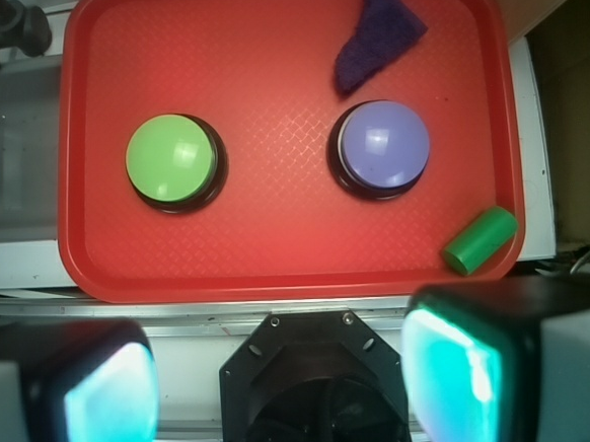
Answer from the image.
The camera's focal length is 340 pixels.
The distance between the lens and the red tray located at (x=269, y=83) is 30.1cm.
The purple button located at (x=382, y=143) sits 26.7cm from the camera.
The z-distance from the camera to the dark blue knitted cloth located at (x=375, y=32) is 29.0cm.
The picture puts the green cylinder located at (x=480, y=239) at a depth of 27.5cm.
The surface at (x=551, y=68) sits 30.3cm from the camera.
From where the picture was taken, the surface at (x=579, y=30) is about 27.1cm away.
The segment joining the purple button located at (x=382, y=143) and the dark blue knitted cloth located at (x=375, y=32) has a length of 10.7cm.
